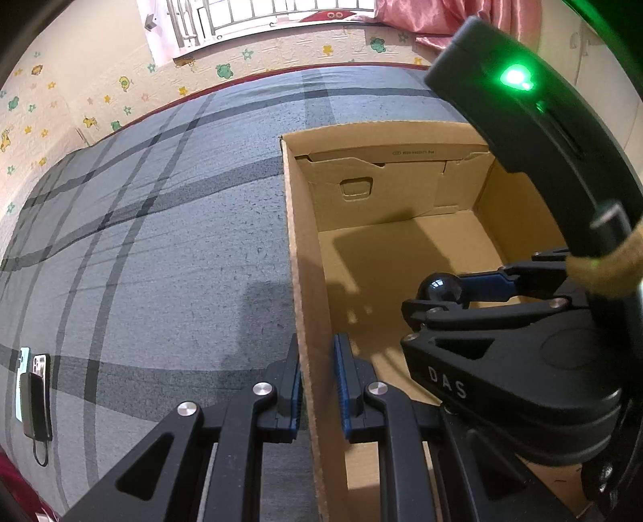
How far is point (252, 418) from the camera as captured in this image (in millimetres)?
64

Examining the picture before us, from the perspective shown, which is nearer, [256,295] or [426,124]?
[426,124]

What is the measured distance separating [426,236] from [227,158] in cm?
33.2

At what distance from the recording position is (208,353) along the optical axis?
0.20 m

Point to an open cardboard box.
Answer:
(306,249)

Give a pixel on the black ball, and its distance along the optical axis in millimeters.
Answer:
[440,286], 148 millimeters

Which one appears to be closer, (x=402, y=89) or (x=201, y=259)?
(x=201, y=259)

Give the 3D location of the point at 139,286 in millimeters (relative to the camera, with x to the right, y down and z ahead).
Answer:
(-219, 11, 247)

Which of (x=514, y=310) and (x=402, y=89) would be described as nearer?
(x=514, y=310)

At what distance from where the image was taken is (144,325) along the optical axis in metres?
0.22

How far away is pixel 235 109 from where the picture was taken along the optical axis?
0.47 metres

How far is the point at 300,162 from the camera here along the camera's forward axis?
180 mm

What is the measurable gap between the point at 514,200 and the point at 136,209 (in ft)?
1.75

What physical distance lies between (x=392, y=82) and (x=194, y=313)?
27.33 inches

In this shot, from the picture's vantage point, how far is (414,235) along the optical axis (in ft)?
0.78

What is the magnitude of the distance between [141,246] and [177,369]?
19.8 centimetres

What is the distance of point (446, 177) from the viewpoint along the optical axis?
0.673 ft

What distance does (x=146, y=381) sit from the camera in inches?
7.36

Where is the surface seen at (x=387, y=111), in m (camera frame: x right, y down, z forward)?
(0.142, -0.339, 0.404)
